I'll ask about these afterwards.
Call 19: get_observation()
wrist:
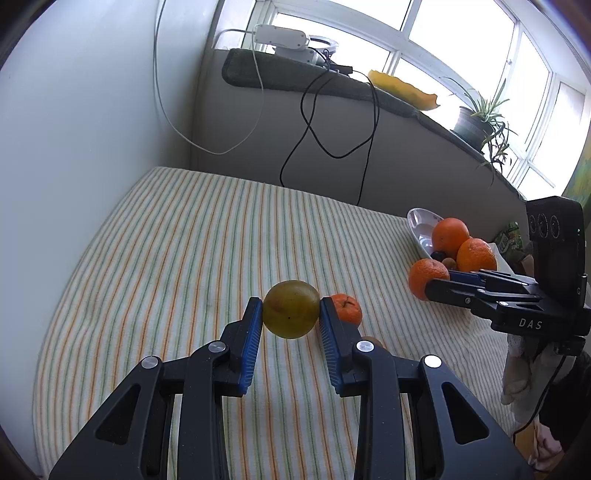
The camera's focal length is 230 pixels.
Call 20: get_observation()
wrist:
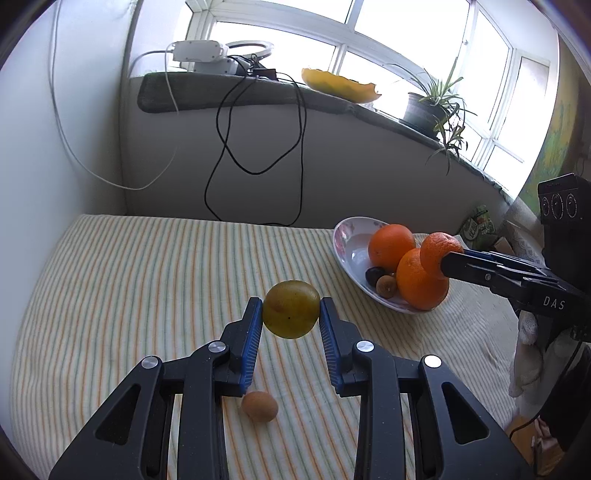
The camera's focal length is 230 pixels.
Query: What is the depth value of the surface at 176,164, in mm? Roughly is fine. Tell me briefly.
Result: Somewhere near 405 mm.
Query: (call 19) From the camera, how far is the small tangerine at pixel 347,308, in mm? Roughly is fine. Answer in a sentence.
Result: It's 171 mm away.
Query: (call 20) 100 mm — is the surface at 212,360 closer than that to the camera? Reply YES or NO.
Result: YES
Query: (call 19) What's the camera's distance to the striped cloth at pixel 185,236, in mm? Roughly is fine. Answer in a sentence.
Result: The striped cloth at pixel 185,236 sits about 208 mm away.
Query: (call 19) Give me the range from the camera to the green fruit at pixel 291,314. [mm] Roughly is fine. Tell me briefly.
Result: 111 mm or so.
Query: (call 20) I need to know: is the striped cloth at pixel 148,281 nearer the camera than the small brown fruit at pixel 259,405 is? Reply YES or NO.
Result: NO
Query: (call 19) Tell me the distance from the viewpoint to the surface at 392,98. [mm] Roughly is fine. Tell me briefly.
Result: Around 389 mm.
